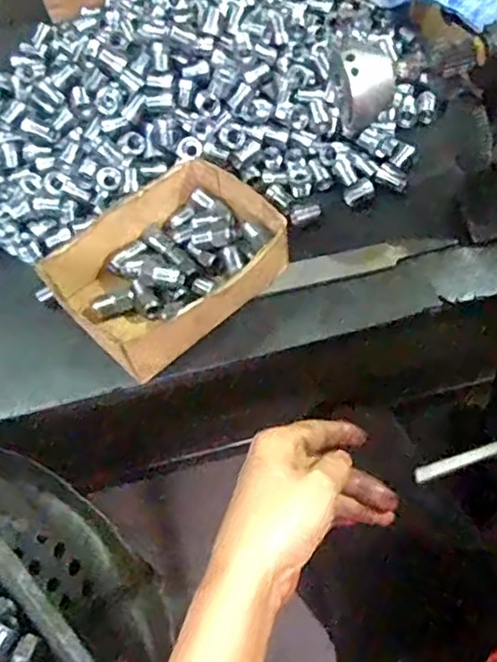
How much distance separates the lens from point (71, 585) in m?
0.479

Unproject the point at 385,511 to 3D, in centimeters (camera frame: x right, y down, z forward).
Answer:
(8.5, 11.2, 39.6)

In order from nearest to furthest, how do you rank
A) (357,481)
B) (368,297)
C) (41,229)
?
1. (357,481)
2. (368,297)
3. (41,229)

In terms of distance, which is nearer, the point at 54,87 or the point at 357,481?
the point at 357,481

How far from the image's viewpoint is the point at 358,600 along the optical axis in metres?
0.544

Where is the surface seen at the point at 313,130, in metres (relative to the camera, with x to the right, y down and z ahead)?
(0.057, -0.175, 0.553)

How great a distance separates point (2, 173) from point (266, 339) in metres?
0.288

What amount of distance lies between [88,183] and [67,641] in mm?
363

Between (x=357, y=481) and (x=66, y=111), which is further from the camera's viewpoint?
(x=66, y=111)

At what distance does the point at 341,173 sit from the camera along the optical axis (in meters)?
0.556

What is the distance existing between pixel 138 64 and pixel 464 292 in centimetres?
34.7

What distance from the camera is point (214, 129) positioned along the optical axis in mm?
556

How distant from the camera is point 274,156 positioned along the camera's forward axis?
568 mm

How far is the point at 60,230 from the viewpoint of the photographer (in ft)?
1.846

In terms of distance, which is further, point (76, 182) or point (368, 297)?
point (76, 182)

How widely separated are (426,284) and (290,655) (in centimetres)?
61.6

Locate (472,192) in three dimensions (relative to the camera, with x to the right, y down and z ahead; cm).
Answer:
(19.0, -11.8, 53.0)

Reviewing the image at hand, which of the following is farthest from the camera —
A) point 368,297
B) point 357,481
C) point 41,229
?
point 41,229

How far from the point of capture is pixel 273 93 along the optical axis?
56.9cm

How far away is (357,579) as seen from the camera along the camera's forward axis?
55.4cm

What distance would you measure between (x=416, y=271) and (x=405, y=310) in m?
0.036

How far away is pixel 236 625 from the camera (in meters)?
0.305

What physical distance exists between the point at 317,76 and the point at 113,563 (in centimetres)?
43.9
